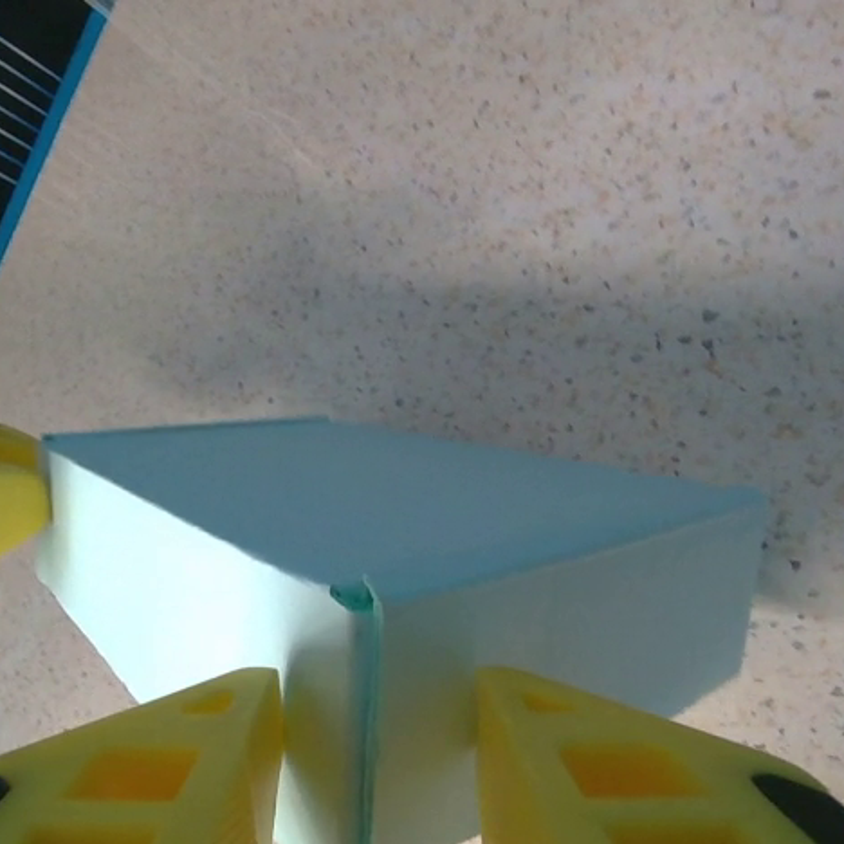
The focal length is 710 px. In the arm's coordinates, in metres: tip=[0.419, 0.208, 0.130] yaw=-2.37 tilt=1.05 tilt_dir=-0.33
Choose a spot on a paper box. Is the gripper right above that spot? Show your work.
Paper box: pixel (377, 563)
Going straight down, the gripper lands at: (372, 702)
Offset right in the image ~ 0.003 m
Offset up in the image ~ 0.018 m
Image right, in the arm's axes = (cos(yaw), sin(yaw)) = (cos(-2.37), sin(-2.37)) = (-0.717, -0.697)
Image up, in the arm's axes = (-sin(yaw), cos(yaw)) = (0.697, -0.717)
Move = offset right * image right + offset up * image up = 0.003 * (-0.717, -0.697) + 0.018 * (0.697, -0.717) = (0.010, -0.015) m
Target = tip + move = (0.419, 0.208) + (0.010, -0.015) = (0.429, 0.193) m
Length of the move = sqrt(0.010**2 + (-0.015)**2) = 0.018 m
Lined up (within 0.02 m)? 0.018 < 0.02, so yes
